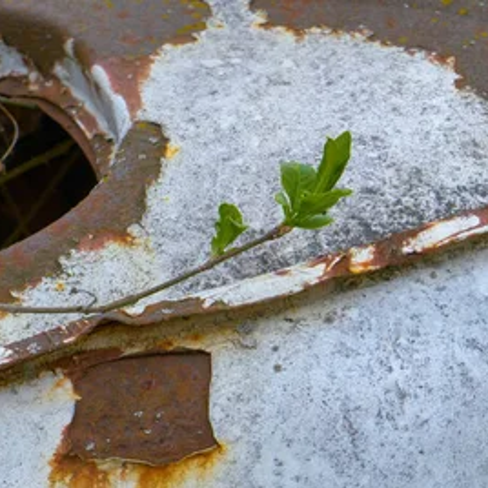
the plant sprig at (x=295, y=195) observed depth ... 1191 millimeters
